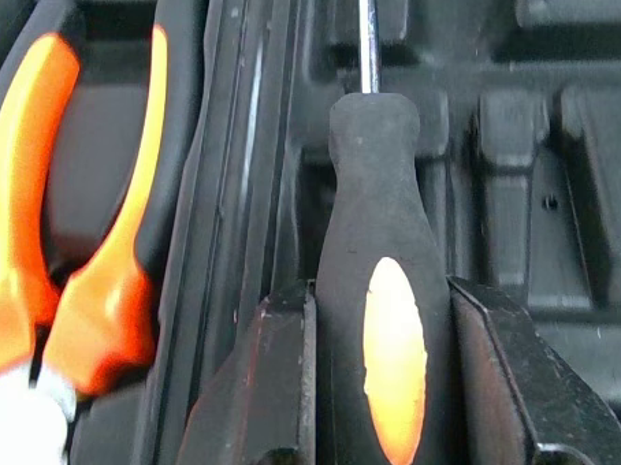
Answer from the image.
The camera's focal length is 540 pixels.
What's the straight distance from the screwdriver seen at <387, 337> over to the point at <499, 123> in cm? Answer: 6.7cm.
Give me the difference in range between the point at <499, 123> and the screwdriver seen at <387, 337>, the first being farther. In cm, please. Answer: 4.4cm.
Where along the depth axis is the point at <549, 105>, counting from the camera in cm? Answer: 12.4cm.
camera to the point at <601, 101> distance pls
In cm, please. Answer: 11.8cm.
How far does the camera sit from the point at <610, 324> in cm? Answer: 11.0cm.
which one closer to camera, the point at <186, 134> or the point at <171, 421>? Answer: The point at <171, 421>.
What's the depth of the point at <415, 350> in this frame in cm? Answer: 7.6cm.
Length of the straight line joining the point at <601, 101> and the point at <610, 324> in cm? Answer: 4.9cm.
